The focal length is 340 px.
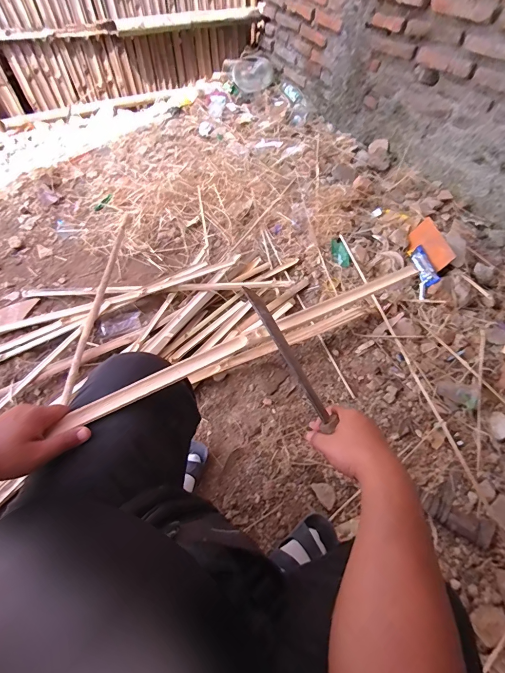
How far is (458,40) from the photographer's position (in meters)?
1.165

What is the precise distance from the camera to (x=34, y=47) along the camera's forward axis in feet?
4.968

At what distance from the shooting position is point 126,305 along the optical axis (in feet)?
3.504

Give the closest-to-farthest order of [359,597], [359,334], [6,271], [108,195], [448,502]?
1. [359,597]
2. [448,502]
3. [359,334]
4. [6,271]
5. [108,195]

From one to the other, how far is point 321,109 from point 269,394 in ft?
4.959

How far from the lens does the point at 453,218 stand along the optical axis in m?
1.306

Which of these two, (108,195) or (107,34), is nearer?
(108,195)

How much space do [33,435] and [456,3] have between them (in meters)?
1.666

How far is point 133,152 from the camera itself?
157.1 cm

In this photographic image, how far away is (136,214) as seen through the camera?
4.168 feet

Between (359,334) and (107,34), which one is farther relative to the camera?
(107,34)

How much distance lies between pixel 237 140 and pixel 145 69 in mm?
713

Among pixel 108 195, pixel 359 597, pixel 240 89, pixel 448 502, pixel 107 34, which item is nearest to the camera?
pixel 359 597

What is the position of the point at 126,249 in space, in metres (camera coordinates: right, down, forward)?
(-0.449, -0.309, 1.221)

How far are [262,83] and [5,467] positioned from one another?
215.5cm

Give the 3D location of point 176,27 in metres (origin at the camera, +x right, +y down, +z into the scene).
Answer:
(-0.380, -1.541, 1.712)

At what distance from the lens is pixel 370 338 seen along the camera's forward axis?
1.027 metres

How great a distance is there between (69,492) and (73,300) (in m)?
0.849

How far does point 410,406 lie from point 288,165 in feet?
3.601

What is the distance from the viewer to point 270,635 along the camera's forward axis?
0.348m

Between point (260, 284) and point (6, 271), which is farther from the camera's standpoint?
point (6, 271)

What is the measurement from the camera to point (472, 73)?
3.842 feet

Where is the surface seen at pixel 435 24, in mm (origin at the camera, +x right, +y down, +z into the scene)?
(641, -1097, 1207)
